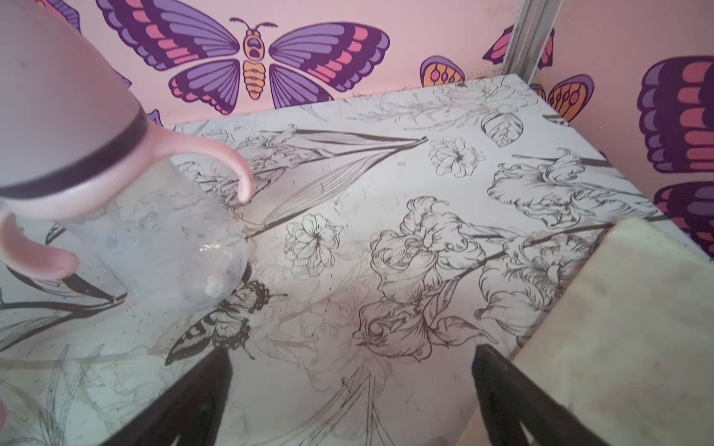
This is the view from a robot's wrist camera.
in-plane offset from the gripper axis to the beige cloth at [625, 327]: 6.6 inches to the right, 1.4 inches down
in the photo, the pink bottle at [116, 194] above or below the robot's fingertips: Above
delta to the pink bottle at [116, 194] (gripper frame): 4.3 inches to the left, 1.8 inches up, 1.8 inches forward
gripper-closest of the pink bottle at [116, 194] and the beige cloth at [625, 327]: The pink bottle
